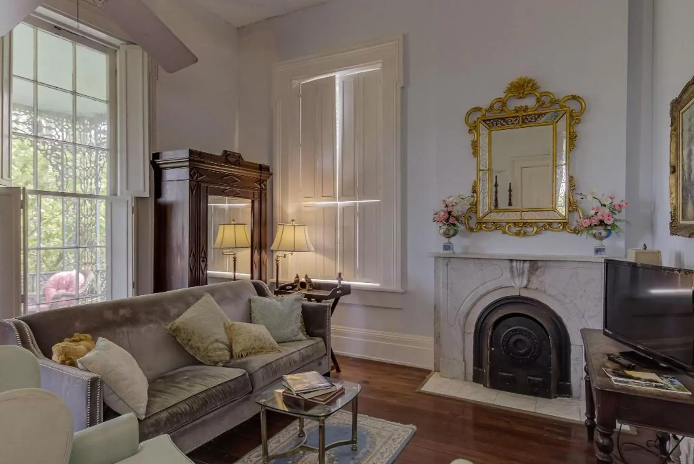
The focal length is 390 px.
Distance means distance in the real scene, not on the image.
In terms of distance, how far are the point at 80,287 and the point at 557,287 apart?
410 centimetres

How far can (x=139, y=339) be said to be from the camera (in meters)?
2.67

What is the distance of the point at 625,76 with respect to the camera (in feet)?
9.26

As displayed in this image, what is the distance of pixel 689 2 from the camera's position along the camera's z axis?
6.30 feet

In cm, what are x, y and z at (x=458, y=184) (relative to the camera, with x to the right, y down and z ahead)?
(109, -45, 359)

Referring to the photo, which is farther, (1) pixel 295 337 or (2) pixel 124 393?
(1) pixel 295 337

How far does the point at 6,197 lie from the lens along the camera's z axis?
3.27 meters

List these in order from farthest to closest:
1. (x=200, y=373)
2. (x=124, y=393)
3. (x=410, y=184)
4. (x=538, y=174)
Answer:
(x=410, y=184), (x=538, y=174), (x=200, y=373), (x=124, y=393)

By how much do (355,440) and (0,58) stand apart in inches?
140

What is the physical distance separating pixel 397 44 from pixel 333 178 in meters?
1.56

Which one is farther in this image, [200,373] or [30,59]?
[30,59]

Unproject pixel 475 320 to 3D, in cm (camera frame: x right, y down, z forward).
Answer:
(119, 80, 340)

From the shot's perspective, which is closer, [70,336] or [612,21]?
[70,336]

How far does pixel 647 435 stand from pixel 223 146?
494cm

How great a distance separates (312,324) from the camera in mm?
3429

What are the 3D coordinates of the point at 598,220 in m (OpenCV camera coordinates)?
(1.97, -0.09, 2.77)

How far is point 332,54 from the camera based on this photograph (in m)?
4.38

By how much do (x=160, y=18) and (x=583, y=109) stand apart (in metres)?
4.17

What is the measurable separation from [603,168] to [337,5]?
3.29m

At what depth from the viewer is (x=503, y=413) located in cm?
279

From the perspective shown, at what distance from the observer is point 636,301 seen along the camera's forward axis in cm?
183

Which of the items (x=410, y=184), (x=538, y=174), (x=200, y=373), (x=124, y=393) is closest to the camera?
(x=124, y=393)

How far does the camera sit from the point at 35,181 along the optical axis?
349 cm
